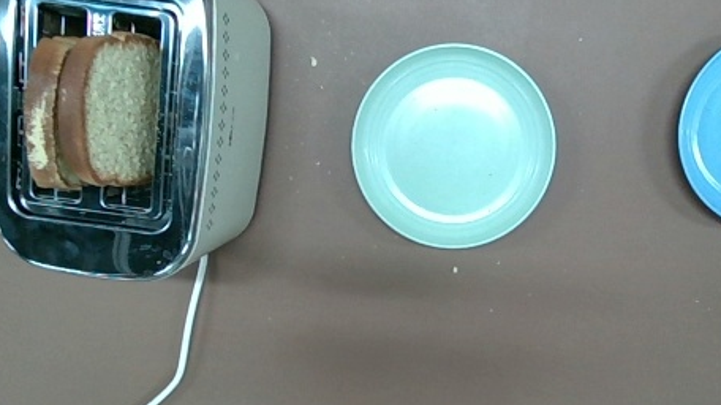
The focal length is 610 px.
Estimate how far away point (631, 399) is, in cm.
66.7
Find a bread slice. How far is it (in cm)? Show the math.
Pixel: (106, 98)
Opposite edges: (108, 35), (108, 184)
Size in the image = 184 - 35 = 149 px
Physical size ≈ 10.0 cm
Depth = focal length × physical size / size in the image = 610 × 10.0 / 149 = 40.9 cm
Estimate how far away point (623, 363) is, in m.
0.660
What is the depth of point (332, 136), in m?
0.619
